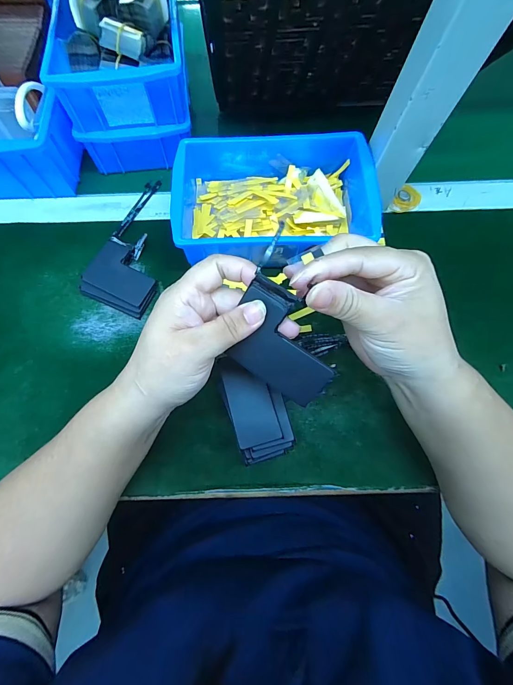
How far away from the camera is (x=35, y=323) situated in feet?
1.040

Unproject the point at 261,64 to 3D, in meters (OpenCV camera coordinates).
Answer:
(0.005, -0.300, 0.317)

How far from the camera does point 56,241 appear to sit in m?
0.347

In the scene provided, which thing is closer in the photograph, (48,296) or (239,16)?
(239,16)

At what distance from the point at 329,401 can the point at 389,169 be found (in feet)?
0.805

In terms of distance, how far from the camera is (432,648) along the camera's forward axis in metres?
0.224

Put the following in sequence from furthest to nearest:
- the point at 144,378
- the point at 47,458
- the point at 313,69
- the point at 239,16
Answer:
the point at 313,69
the point at 239,16
the point at 47,458
the point at 144,378

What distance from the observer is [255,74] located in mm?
337

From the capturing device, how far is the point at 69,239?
35.1 centimetres

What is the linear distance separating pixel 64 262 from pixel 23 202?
0.365 ft

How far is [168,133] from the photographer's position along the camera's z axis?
331 mm

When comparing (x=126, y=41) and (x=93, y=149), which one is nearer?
(x=126, y=41)

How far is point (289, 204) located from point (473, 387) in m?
0.251

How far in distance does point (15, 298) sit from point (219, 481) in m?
0.291

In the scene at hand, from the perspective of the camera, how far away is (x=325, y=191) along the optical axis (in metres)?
0.339

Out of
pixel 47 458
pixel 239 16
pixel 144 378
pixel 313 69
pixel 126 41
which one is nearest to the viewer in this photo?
pixel 144 378

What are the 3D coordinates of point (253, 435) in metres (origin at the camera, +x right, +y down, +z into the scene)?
(-0.004, 0.073, 0.258)

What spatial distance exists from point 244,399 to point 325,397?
9.3cm

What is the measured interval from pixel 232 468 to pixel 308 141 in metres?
0.346

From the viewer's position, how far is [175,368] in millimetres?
181

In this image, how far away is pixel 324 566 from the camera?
27.9cm

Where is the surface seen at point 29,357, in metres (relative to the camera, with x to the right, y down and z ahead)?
(-0.234, 0.015, 0.307)
